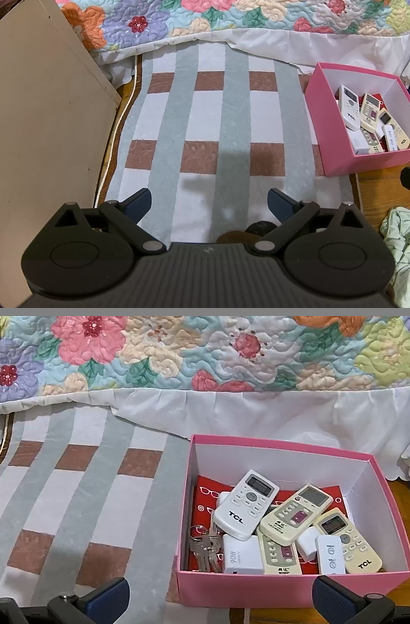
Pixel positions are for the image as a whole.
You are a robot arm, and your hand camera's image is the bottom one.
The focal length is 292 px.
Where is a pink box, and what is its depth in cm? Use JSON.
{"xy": [286, 590], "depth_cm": 31.2}
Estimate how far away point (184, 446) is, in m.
0.532
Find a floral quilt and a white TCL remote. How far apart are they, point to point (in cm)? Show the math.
Floral quilt: at (224, 321), depth ≈ 34.3 cm
White TCL remote: at (245, 505), depth ≈ 39.0 cm
Gap in the image plane ≈ 25.9 cm
Depth gap = 39.0 − 34.3 = 4.7 cm
Total distance = √(gap in the image plane² + depth gap²) = √(25.9² + 4.7²) = 26.3 cm
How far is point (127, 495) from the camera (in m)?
0.461
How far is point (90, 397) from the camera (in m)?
0.492
